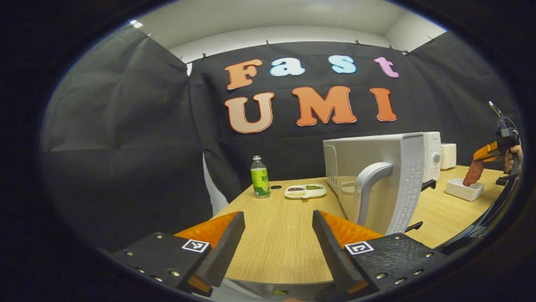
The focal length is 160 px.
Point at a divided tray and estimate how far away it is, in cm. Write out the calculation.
Position in the image: (305, 190)
Endpoints: (284, 193), (326, 190)
Size in pixels = sqrt((326 - 284)^2 + (193 - 190)^2) = 42 px
Real size: about 16.2 cm
Distance from the camera = focal length * real size / size in pixels = 160 * 16.2 / 42 = 61.7 cm
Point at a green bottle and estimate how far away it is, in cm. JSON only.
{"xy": [259, 177], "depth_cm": 55.9}
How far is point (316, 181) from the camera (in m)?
0.76
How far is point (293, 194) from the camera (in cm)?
57.9
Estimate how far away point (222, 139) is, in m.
1.01
